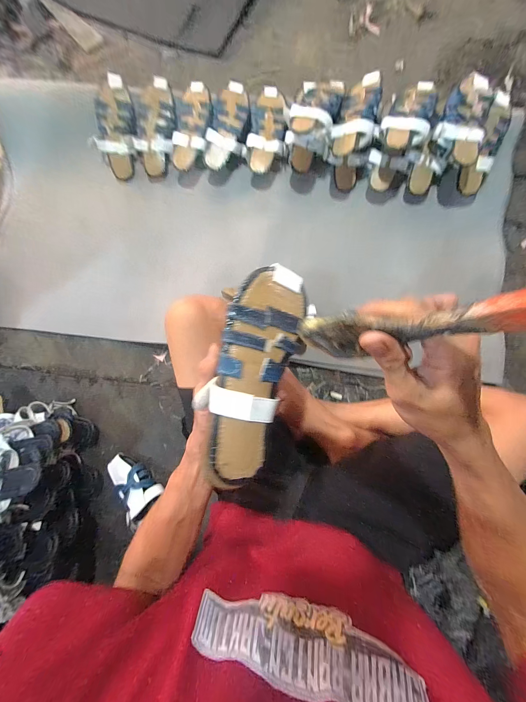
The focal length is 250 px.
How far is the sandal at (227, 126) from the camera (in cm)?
67.9
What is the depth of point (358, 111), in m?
0.575
